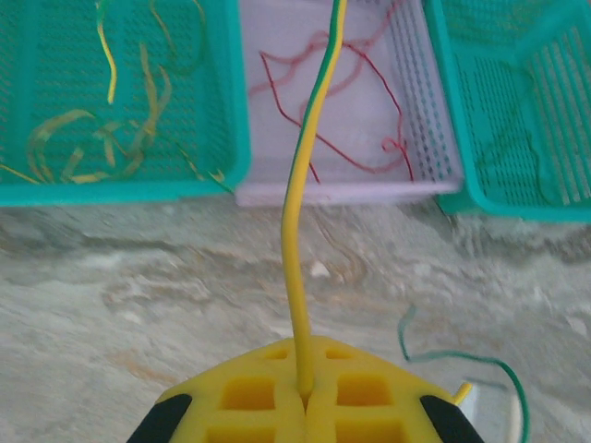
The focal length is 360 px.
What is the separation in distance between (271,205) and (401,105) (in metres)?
0.231

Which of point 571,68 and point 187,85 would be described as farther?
point 571,68

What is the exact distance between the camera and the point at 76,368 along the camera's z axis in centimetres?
33.1

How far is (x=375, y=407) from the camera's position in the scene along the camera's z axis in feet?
0.197

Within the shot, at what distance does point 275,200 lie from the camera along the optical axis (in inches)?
15.87

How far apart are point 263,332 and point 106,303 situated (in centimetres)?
15.8

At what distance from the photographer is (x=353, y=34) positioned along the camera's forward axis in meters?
0.523

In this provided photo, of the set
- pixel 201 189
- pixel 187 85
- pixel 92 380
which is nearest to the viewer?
pixel 201 189

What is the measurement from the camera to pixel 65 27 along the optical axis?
0.421 meters

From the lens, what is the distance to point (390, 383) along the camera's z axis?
0.222ft

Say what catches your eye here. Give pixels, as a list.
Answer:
- yellow-and-green cable (295,277)

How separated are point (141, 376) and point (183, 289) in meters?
0.089

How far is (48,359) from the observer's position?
1.075 ft

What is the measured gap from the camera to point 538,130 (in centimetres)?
55.1

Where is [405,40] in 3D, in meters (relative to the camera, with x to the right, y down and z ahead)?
(0.141, -0.243, 0.480)

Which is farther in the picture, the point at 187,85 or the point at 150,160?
the point at 187,85

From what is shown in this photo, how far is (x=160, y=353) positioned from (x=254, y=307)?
10.1cm

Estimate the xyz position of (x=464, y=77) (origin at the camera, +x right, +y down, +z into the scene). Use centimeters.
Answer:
(25.4, -22.2, 55.4)
